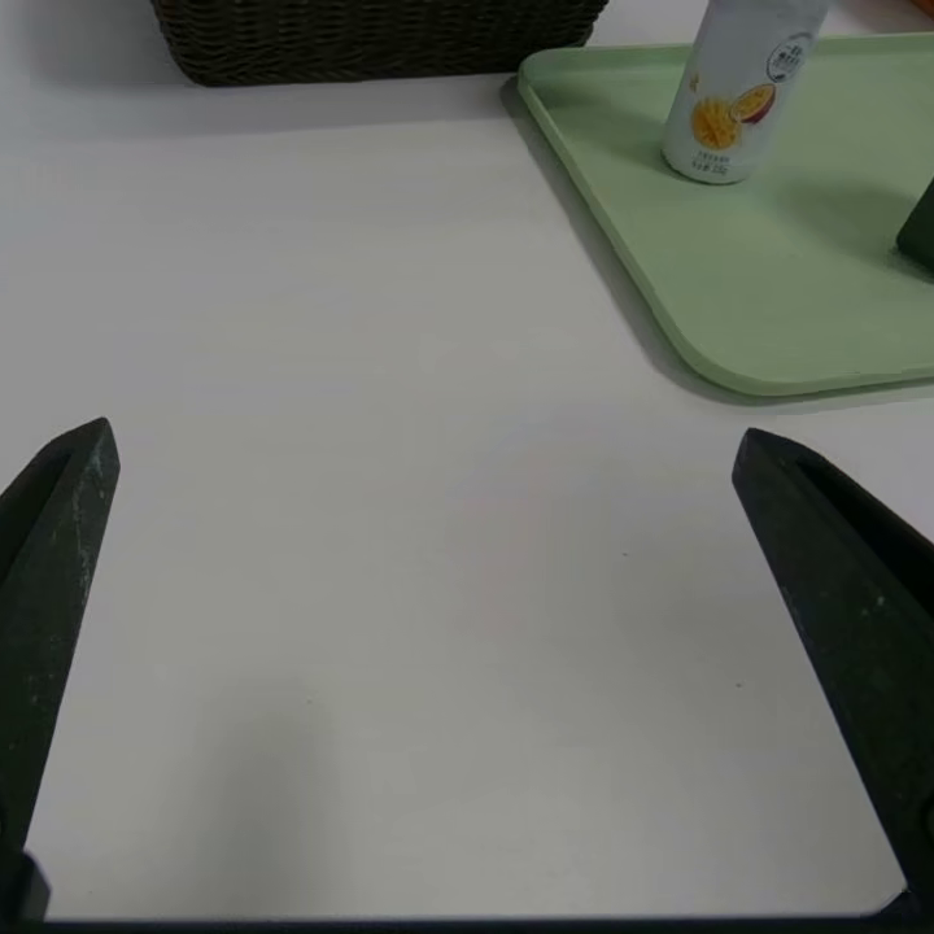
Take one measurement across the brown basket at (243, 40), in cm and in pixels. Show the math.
Physical size: about 23.3 cm
Edge pixels: (167, 42), (584, 42)
Size in pixels = 584 - 167 = 417 px
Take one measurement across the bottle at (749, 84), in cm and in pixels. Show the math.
Physical size: about 4.9 cm
Edge pixels: (689, 59), (788, 101)
Size in pixels = sqrt((788 - 689)^2 + (101 - 59)^2) = 108 px
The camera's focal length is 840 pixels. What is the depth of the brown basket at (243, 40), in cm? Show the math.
Distance = focal length * physical size / size in pixels = 840 * 23.3 / 417 = 46.9 cm
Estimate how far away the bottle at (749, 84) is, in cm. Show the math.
Distance = focal length * physical size / size in pixels = 840 * 4.9 / 108 = 38.1 cm
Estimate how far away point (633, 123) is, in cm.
44.8
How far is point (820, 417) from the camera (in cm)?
32.3
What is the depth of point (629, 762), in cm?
23.5
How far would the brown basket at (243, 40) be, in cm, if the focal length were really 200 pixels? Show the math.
Distance = focal length * physical size / size in pixels = 200 * 23.3 / 417 = 11.2 cm
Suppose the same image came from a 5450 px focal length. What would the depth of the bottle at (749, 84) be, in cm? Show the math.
Distance = focal length * physical size / size in pixels = 5450 * 4.9 / 108 = 247.3 cm
